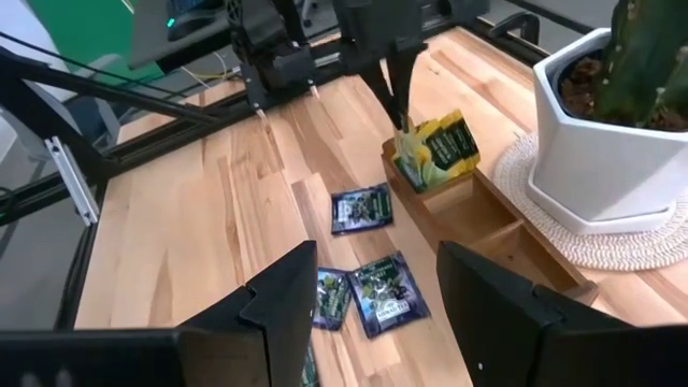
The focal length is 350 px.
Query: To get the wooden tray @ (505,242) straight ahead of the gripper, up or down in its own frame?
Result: down
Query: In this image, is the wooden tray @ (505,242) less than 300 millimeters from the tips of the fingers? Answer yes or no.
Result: yes
